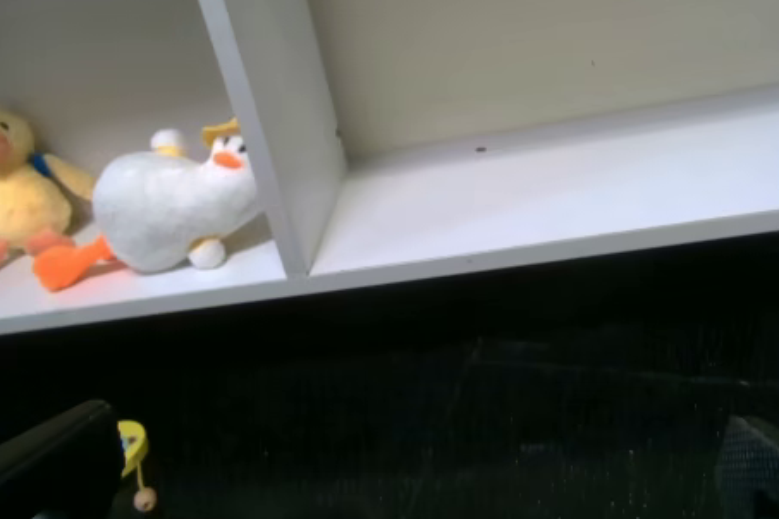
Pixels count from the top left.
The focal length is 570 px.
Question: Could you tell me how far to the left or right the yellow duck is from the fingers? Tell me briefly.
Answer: Should be 0.296 metres left.

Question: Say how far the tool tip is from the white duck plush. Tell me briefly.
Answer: approx 0.281 metres

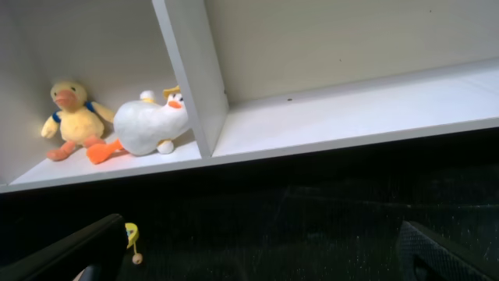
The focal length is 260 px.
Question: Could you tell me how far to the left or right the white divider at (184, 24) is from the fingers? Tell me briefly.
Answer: Should be 0.079 metres left.

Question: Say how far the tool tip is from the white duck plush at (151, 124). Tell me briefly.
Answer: approx 0.281 metres

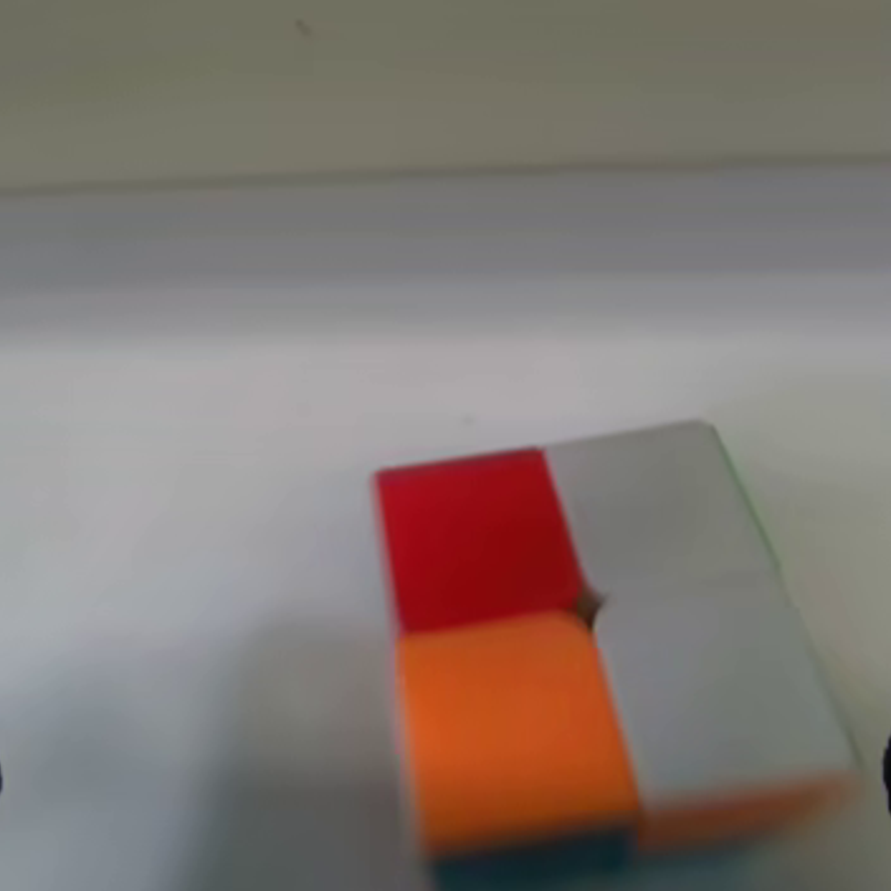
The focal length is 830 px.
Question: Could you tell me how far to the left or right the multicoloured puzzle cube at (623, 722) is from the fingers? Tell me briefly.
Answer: Should be 0.028 metres right.

